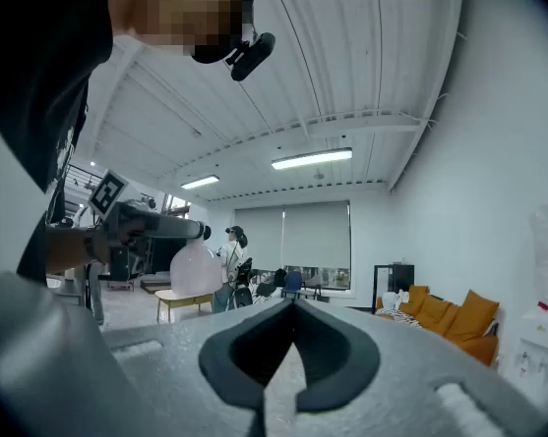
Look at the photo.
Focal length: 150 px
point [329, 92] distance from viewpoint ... 1.374 m
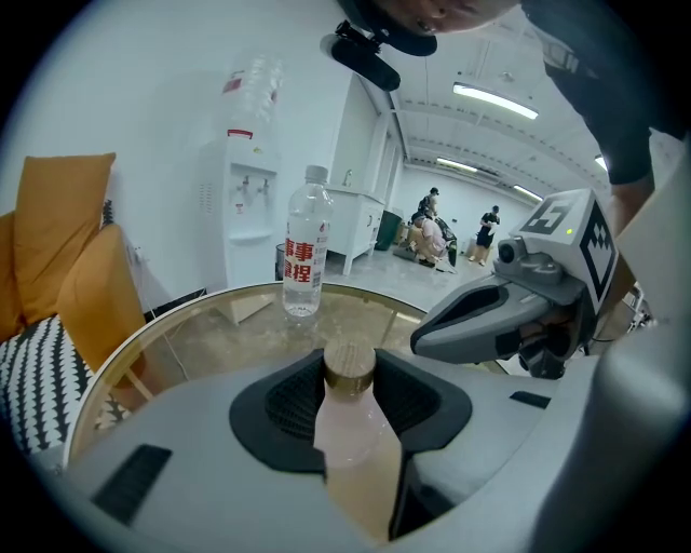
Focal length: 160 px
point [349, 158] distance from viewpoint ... 2.136 m
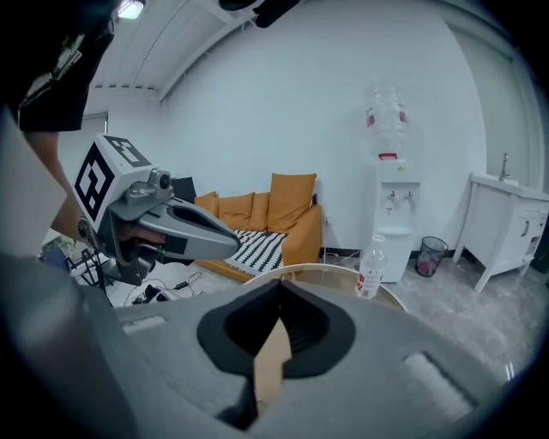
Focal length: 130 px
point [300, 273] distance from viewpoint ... 0.556 m
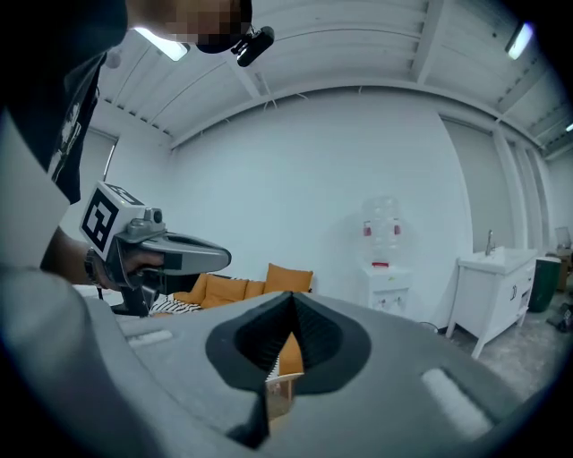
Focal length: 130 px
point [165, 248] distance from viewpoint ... 0.116 m
